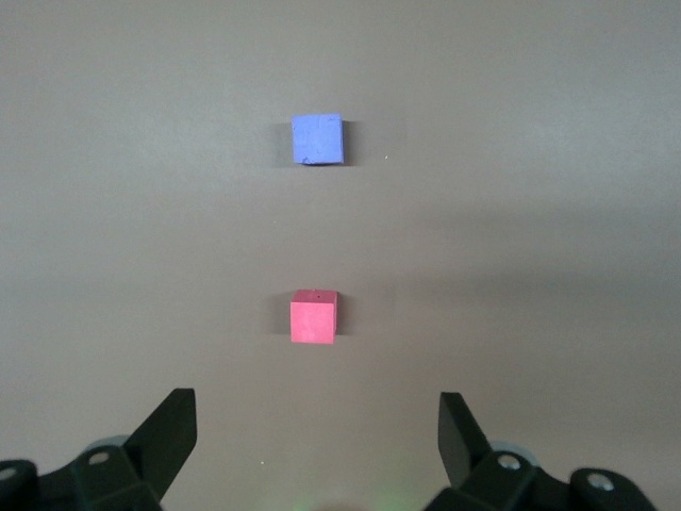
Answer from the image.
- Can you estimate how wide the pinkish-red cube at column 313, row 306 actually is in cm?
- Roughly 6.2 cm
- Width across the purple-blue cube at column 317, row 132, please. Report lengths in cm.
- Roughly 6.1 cm
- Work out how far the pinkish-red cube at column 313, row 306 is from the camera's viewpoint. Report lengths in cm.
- Roughly 56.6 cm
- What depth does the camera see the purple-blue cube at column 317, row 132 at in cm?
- Roughly 51.4 cm
